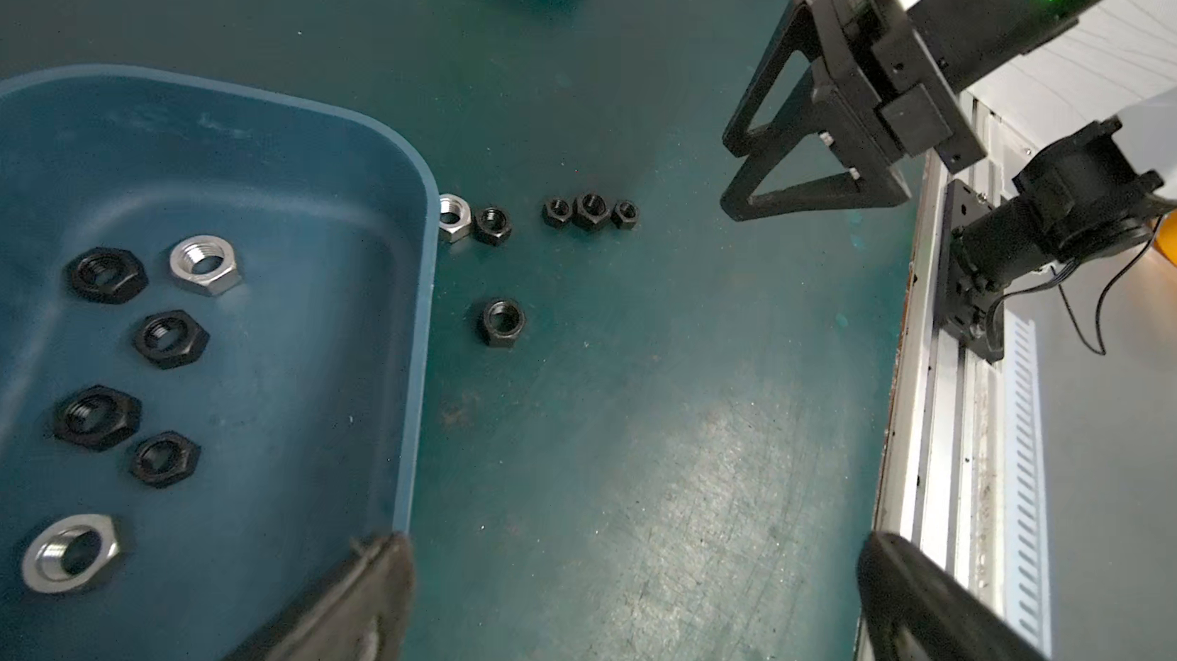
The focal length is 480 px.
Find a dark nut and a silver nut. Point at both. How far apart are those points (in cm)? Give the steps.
Dark nut: pixel (107, 275), depth ~ 20.8 cm
Silver nut: pixel (206, 270), depth ~ 22.5 cm
Difference in the image plane ~ 2.8 cm
Depth difference = 22.5 - 20.8 = 1.7 cm
Distance = sqrt(difference in the image plane**2 + depth difference**2) = sqrt(2.8**2 + 1.7**2) = 3.3 cm
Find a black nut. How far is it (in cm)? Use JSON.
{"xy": [98, 417], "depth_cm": 18.7}
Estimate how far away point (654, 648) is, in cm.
23.3
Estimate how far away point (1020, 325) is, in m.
0.46
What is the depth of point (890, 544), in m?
0.09
